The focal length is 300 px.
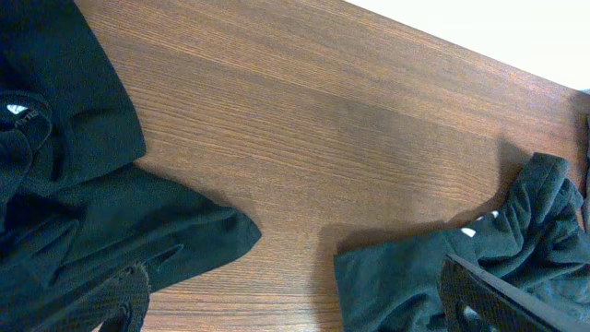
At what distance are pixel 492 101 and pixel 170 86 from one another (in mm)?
483

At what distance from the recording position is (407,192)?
39.4 centimetres

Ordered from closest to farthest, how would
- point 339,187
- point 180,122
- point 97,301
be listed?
point 97,301
point 180,122
point 339,187

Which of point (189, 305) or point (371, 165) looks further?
point (371, 165)

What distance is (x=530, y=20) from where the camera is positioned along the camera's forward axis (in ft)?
1.373

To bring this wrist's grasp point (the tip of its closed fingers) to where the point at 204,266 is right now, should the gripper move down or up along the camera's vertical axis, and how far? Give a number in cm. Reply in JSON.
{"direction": "down", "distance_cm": 6.3}

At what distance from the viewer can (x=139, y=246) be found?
10.15 inches

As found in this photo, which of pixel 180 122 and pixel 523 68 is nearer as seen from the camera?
pixel 180 122

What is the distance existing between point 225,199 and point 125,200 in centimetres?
9.3

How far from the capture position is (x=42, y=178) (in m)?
0.225

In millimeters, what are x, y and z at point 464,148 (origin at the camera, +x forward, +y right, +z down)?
(442, 250, -26)

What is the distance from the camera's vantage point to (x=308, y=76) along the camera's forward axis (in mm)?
378

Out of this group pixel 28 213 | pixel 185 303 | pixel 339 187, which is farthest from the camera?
pixel 339 187

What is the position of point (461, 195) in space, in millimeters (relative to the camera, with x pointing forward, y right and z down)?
(423, 235, 42)

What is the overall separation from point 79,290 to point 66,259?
0.228 m

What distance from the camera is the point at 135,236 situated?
0.852 ft

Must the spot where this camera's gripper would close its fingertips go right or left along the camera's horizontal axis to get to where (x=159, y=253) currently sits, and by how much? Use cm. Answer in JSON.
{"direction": "left", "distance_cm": 11.9}

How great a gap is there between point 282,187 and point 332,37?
0.217m

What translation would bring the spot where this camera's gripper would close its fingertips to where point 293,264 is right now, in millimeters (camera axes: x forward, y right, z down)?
(231, -1, 73)

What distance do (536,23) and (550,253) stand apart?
318 millimetres

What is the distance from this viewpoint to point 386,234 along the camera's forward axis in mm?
372

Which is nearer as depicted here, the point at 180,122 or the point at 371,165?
the point at 180,122

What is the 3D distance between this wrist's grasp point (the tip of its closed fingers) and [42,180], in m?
0.232

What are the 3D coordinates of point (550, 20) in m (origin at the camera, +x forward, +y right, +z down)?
(0.415, 0.357, -0.204)

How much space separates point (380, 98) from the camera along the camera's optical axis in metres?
0.409

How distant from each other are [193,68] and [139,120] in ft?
0.267

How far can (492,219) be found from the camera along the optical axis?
0.407 metres
